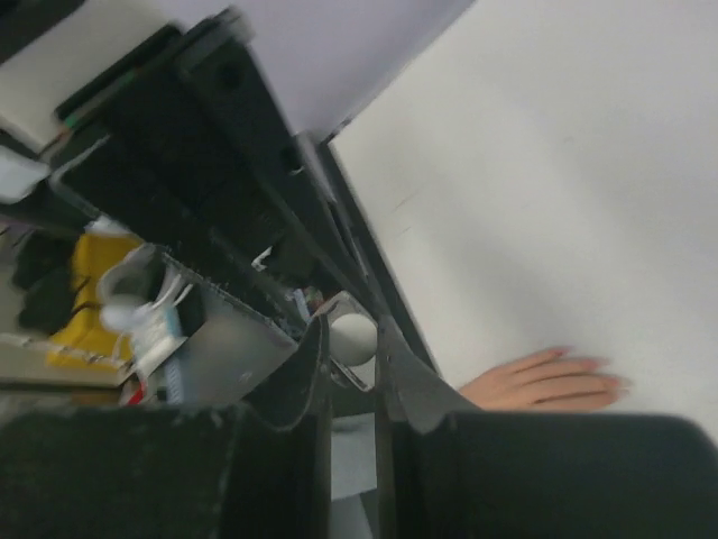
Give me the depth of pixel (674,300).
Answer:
39.8 centimetres
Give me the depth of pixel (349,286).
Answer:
16.2 centimetres
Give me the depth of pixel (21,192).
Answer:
40.7 centimetres
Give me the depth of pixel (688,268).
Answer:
39.8 centimetres
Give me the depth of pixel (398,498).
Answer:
6.4 centimetres
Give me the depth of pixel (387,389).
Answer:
9.1 centimetres
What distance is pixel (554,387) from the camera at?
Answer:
42.4 centimetres
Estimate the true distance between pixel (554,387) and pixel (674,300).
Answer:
13.5 centimetres
